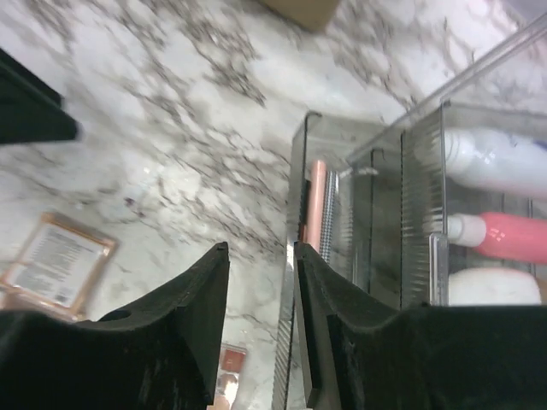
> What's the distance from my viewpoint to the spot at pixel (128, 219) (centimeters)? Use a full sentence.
Seen from the camera, the spot at pixel (128, 219) lies at a depth of 32.4cm.
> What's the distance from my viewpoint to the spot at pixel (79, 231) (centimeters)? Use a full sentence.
In camera coordinates, the spot at pixel (79, 231) has a depth of 30.4cm.
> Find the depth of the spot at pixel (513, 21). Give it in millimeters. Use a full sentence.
The distance between the lens and the spot at pixel (513, 21) is 435mm.
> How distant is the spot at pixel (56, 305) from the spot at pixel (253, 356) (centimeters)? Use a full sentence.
The distance of the spot at pixel (253, 356) from the spot at pixel (56, 305) is about 18.3cm.
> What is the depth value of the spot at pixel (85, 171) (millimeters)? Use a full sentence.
The distance from the camera to the spot at pixel (85, 171) is 323mm.
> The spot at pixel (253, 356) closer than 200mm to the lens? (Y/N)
N.
